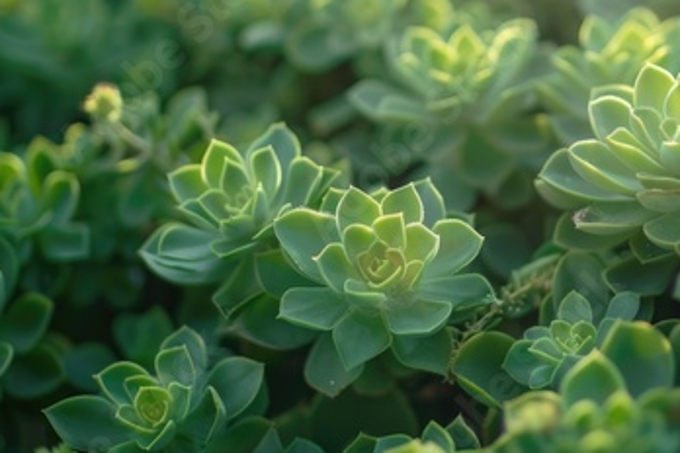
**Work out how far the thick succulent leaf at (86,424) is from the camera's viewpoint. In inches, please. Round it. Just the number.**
21

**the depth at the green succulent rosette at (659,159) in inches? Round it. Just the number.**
20

